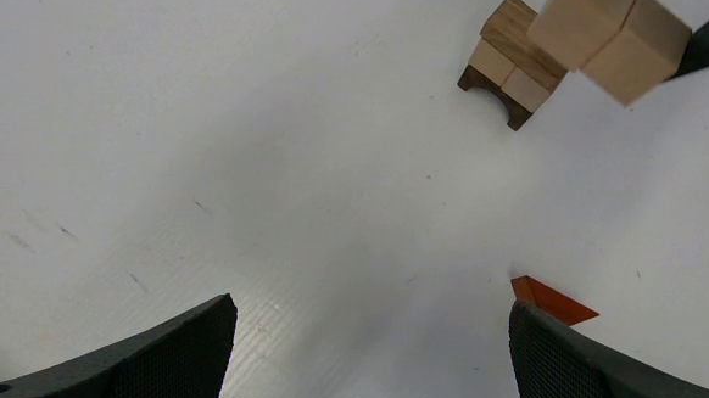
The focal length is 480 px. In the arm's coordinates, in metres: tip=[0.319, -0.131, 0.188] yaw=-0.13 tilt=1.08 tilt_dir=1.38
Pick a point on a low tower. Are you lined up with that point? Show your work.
Low tower: pixel (512, 65)
Spot straight below the gripper: (348, 328)
Gap right in the image ≈ 0.099 m
Gap up in the image ≈ 0.172 m
Image right, in the arm's axes = (cos(yaw), sin(yaw)) = (cos(-0.13), sin(-0.13)) = (0.992, -0.130)
Image up, in the arm's axes = (-sin(yaw), cos(yaw)) = (0.130, 0.992)
Move = gap right * image right + gap up * image up = 0.099 * (0.992, -0.130) + 0.172 * (0.130, 0.992) = (0.121, 0.158) m
New position = tip + move = (0.319, -0.131) + (0.121, 0.158) = (0.440, 0.027) m
Distance to move = sqrt(0.121^2 + 0.158^2) = 0.199 m
Lined up (within 0.02 m)? 0.199 >= 0.02, so no
